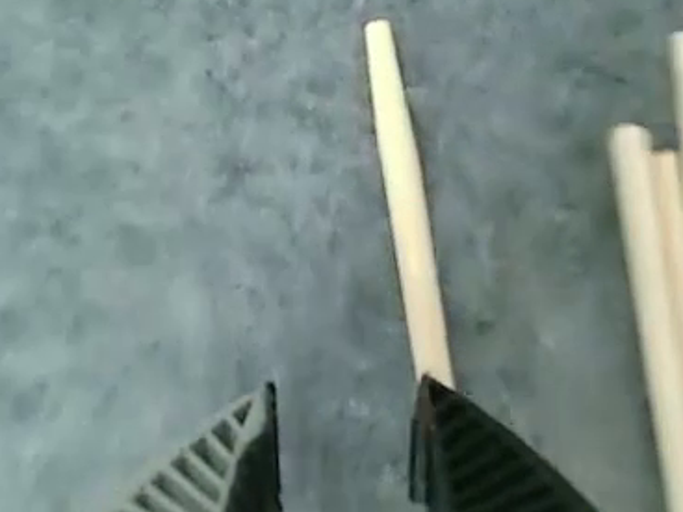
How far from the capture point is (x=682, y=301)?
5.44 inches

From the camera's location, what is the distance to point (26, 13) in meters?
0.128

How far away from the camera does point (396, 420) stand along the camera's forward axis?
0.134 m

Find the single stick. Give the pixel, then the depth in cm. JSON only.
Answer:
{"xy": [405, 203], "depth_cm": 13.2}

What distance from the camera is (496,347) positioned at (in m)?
0.136

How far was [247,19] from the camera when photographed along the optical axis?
0.131 m

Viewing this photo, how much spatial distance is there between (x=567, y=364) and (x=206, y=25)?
7.9cm

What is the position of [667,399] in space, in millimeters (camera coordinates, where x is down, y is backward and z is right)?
(24, -138, 55)

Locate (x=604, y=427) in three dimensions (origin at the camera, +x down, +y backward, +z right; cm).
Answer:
(2.9, -13.8, 4.4)

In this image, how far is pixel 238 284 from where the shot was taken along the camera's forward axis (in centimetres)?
13.1

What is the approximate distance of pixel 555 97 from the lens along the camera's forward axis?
0.136 m

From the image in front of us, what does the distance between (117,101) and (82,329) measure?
3.5cm

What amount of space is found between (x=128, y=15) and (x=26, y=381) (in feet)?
0.187

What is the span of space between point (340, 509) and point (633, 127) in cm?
7.8

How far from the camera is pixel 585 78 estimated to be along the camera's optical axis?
13.6 cm
